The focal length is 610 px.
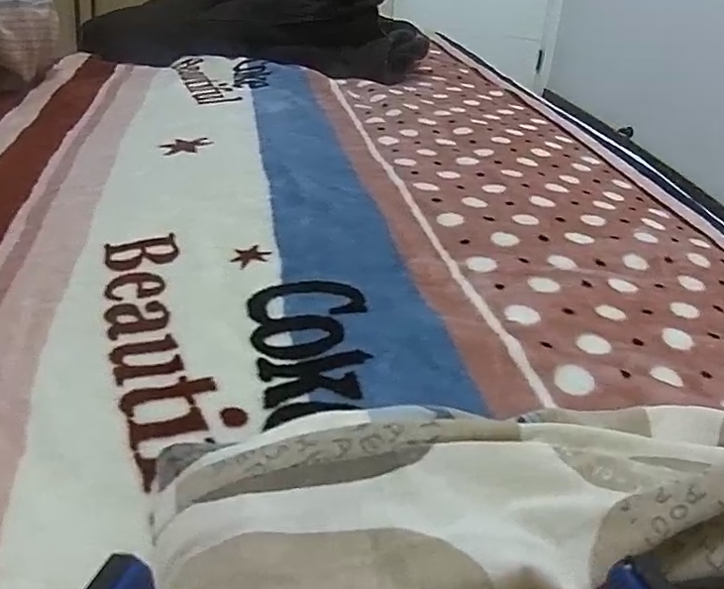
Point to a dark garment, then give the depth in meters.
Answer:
(278, 13), 0.848 meters

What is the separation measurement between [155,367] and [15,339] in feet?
0.31

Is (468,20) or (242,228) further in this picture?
(468,20)

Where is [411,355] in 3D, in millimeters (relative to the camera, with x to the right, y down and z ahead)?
(25, 30, 303)

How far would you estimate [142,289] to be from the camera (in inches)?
13.83

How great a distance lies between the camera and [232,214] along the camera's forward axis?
0.44m

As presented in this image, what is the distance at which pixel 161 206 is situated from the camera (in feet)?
1.46

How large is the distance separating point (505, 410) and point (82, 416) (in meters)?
0.20

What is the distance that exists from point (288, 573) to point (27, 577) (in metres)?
0.12

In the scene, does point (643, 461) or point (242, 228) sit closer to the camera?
point (643, 461)

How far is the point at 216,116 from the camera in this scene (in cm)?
64.3

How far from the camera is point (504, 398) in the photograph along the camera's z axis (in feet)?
0.90

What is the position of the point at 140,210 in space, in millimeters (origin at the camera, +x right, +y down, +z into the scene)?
(-168, -68, 441)

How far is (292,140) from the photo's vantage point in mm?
574

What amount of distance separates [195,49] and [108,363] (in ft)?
2.51

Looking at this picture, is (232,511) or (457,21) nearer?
(232,511)

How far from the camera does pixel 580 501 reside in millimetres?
170

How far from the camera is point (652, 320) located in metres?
0.34
